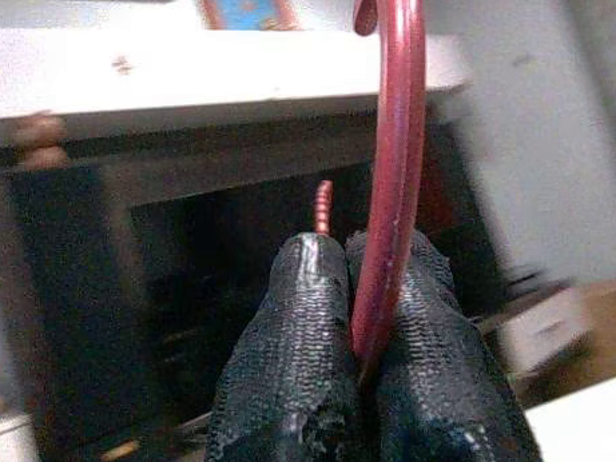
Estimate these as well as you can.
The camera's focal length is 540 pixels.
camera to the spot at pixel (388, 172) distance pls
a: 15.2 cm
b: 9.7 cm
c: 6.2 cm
c

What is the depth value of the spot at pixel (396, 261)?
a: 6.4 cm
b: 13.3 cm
a

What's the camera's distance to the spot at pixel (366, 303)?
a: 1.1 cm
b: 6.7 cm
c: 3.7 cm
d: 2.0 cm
b

